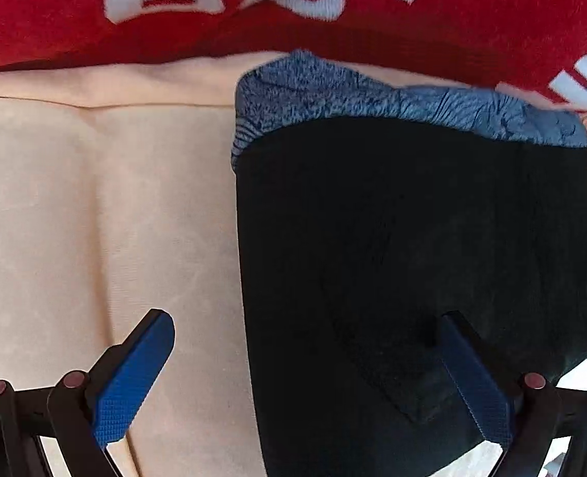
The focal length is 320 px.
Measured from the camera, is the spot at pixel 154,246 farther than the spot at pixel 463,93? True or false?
true

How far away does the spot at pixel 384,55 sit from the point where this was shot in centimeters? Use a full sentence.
Relative to the camera, the spot at pixel 384,55 sits at a depth of 19 centimetres.

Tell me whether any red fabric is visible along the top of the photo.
Yes, there is.

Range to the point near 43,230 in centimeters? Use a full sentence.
From where the picture was taken, the point near 43,230 is about 15 centimetres away.

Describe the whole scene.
A black cloth item with a patterned blue-grey edge lies on a cream, seamed soft surface. Red fabric with white markings runs across the top. Two dark gripper fingers with blue pads reach in from the lower left and lower right.

